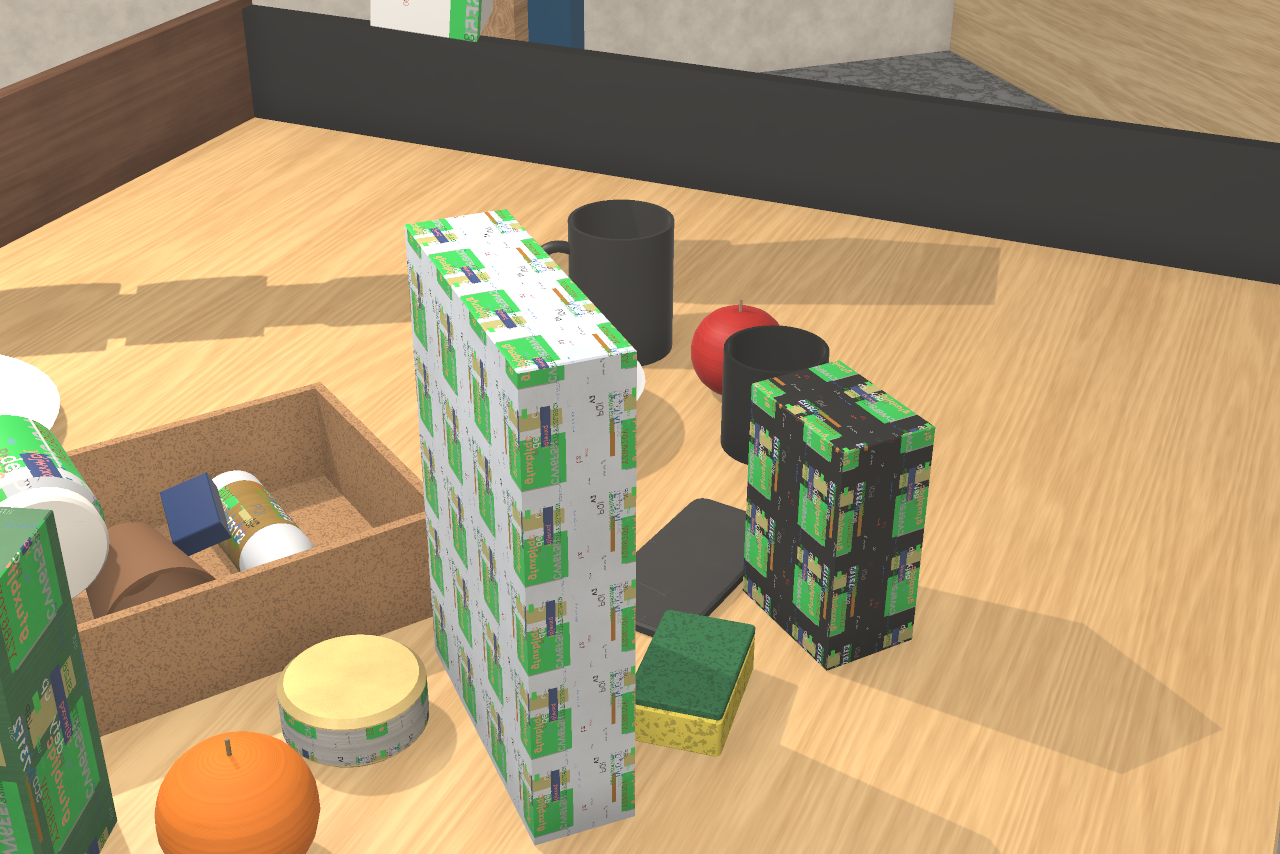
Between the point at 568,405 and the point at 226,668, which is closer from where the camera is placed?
the point at 568,405

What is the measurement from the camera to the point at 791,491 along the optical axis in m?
0.975

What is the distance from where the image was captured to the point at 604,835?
868mm

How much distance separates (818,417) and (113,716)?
0.443 m

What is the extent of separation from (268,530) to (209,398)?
28.8cm

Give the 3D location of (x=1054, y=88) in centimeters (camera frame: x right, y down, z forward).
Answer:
(115.1, -94.0, 450.6)

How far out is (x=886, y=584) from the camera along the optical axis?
38.64 inches

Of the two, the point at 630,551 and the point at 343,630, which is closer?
the point at 630,551

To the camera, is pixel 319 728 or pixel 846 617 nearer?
pixel 319 728

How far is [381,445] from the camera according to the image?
107.6 cm

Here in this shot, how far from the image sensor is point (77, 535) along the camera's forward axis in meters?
0.944

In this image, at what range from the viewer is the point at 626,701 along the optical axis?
0.838 metres

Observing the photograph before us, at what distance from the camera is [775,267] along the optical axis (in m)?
1.511

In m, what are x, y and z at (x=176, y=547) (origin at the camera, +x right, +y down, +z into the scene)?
(-0.283, 0.074, 0.991)

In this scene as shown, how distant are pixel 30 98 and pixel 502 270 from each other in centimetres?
91.5

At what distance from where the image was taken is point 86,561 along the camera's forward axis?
0.955m

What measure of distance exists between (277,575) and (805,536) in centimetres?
31.4
